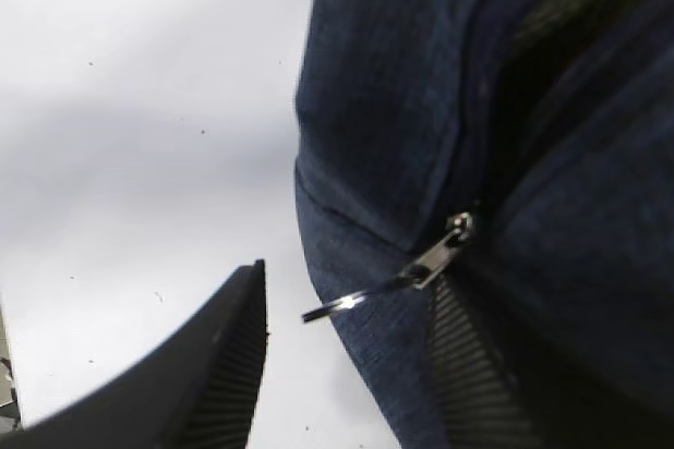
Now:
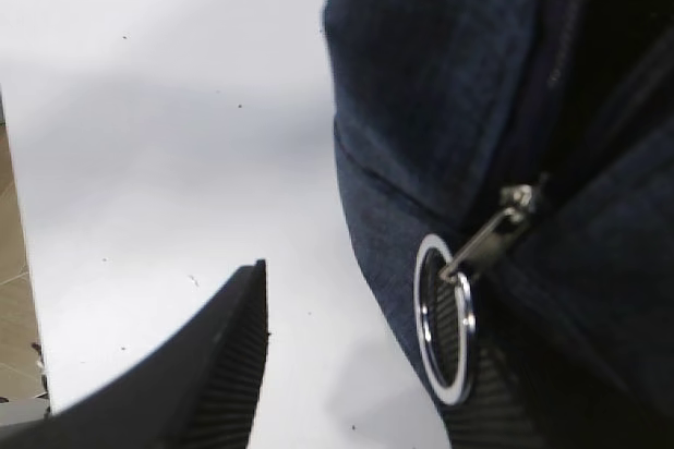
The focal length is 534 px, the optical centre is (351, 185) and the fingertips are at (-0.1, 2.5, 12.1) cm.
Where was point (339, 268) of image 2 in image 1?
[296, 282]
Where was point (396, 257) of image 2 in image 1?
[348, 276]
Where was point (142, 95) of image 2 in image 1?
[109, 119]
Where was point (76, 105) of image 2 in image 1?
[44, 128]
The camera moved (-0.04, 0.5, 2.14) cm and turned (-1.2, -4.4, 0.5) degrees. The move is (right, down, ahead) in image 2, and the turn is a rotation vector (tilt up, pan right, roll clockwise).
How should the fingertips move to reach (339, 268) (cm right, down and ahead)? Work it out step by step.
Match in image 1: (296, 282)
Lens distortion: small
Without the rotation = (296, 282) rotated by (1.2, 4.4, -0.5) degrees = (338, 270)
Disparity in y = 270 - 268 = 2 px, too small to triangulate
Depth by eye: about 21.6 cm
Right of the camera = (x - centre x) * depth / focal length = (339 - 351) * 21.6 / 534 = -0.5 cm
Down from the camera = (y - centre y) * depth / focal length = (268 - 185) * 21.6 / 534 = 3.4 cm
Offset = (right, down, depth) - fingertips = (-0.5, 3.4, 21.6) - (-0.1, 2.5, 12.1) = (-0.4, 0.9, 9.5) cm
Between the fingers? no
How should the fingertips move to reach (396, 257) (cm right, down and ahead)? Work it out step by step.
Match in image 1: (348, 276)
Lens distortion: small
Without the rotation = (348, 276) rotated by (1.2, 4.4, -0.5) degrees = (390, 265)
Disparity in y = 265 - 257 = 8 px, too small to triangulate
Depth by eye: about 12.9 cm
Right of the camera = (x - centre x) * depth / focal length = (396 - 351) * 12.9 / 534 = 1.1 cm
Down from the camera = (y - centre y) * depth / focal length = (257 - 185) * 12.9 / 534 = 1.7 cm
Offset = (right, down, depth) - fingertips = (1.1, 1.7, 12.9) - (-0.1, 2.5, 12.1) = (1.2, -0.8, 0.8) cm
Between the fingers? maybe
